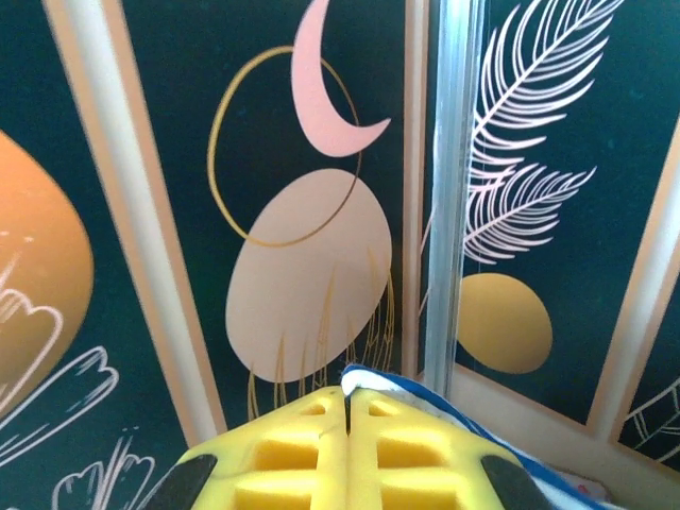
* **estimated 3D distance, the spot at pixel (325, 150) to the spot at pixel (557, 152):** 28.7 cm
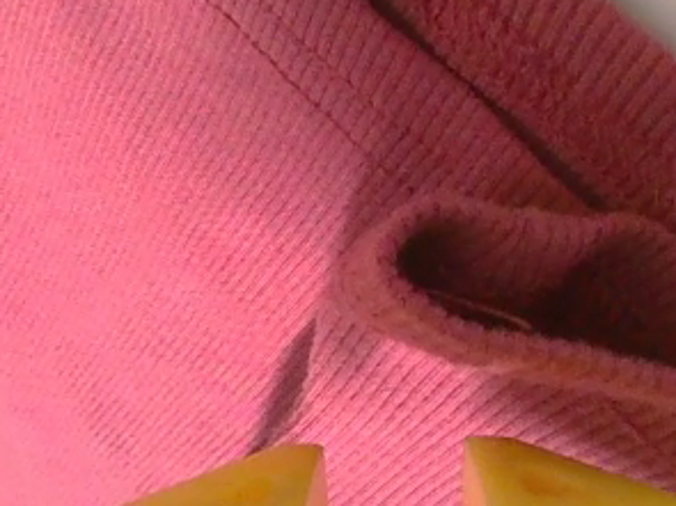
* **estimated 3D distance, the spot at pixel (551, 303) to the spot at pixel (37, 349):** 12.0 cm
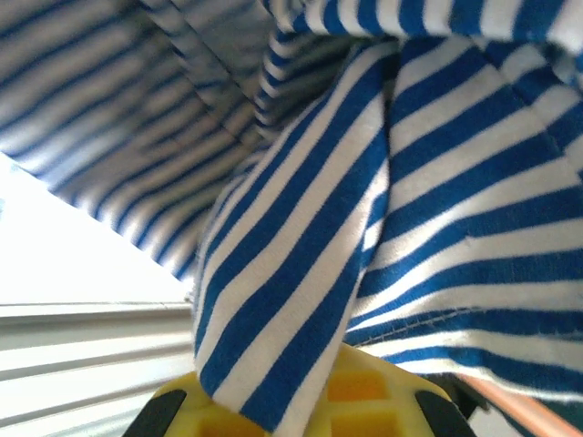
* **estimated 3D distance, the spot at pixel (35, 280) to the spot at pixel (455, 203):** 15.6 cm
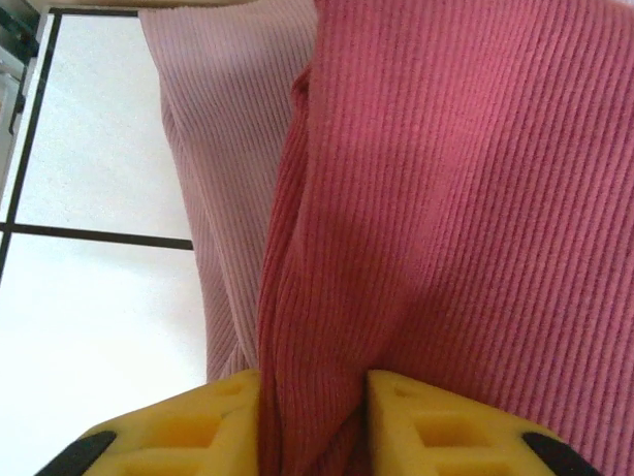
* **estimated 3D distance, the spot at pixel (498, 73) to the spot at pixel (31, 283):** 17.7 cm
